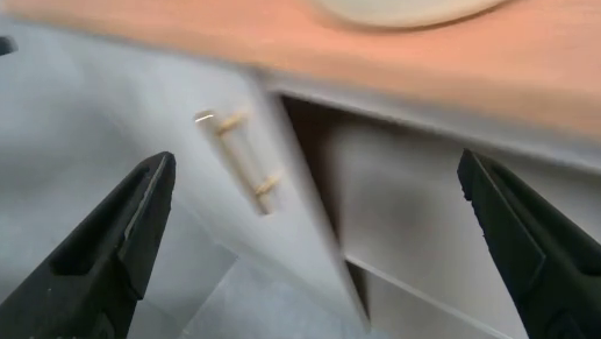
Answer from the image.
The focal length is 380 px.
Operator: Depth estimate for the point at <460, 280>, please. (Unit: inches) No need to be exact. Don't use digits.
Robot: eighteen inches
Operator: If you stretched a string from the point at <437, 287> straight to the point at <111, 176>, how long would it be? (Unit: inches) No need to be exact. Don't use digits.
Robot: twenty-four inches
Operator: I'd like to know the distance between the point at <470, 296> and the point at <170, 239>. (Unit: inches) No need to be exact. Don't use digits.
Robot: twenty-six inches
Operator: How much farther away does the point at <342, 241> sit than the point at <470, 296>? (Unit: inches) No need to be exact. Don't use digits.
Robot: four inches
